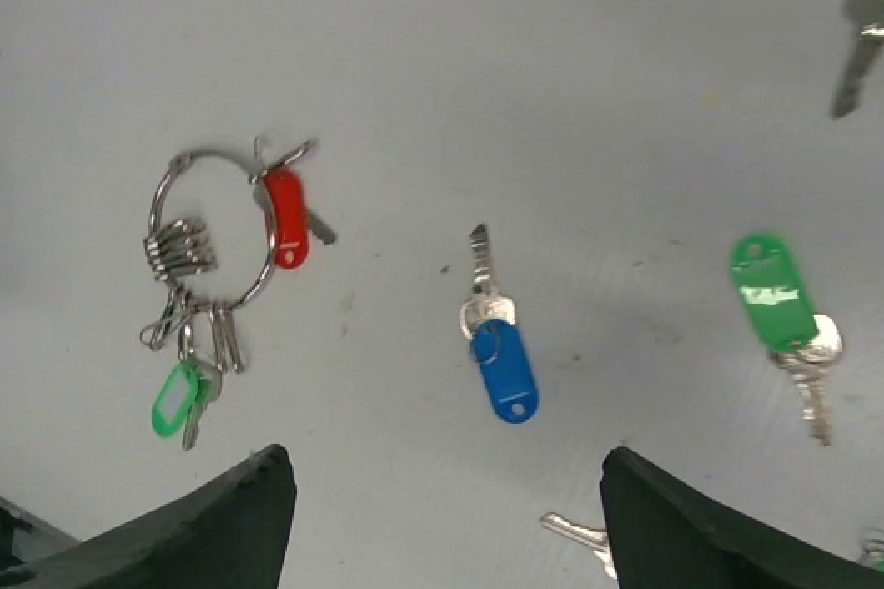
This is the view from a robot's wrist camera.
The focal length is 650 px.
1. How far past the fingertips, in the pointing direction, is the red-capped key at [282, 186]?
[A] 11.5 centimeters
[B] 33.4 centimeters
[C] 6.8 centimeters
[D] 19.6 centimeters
[D]
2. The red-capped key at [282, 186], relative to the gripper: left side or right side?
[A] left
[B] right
[A]
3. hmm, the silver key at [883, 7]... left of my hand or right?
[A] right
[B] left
[A]
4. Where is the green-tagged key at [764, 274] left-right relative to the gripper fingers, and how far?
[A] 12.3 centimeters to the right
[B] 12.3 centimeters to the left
[A]
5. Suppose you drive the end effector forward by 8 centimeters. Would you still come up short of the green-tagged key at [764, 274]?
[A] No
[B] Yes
[B]
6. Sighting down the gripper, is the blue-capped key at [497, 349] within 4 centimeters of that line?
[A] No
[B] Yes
[A]
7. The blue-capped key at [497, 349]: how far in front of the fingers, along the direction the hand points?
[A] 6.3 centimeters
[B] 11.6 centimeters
[B]
